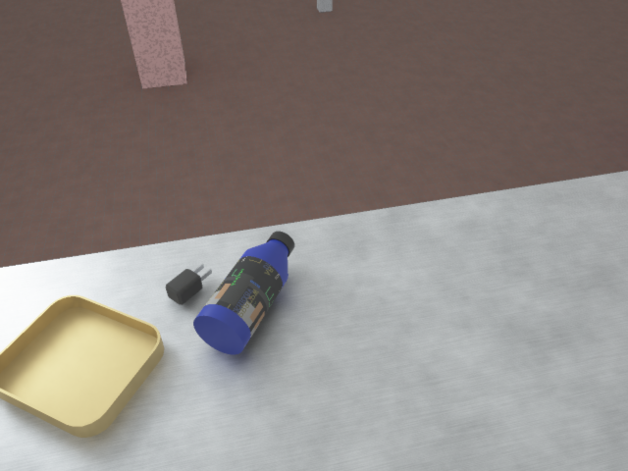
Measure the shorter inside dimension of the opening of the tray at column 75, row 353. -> 11.2 cm
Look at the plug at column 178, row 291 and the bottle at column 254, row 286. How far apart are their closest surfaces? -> 3.4 cm
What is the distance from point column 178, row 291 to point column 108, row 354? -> 9.0 cm
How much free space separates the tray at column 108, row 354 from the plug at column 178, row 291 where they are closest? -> 4.2 cm
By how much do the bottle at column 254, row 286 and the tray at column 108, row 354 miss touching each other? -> 3.4 cm
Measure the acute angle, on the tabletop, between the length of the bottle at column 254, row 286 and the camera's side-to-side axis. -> 66°
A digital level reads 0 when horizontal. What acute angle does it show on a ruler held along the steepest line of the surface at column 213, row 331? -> 90°
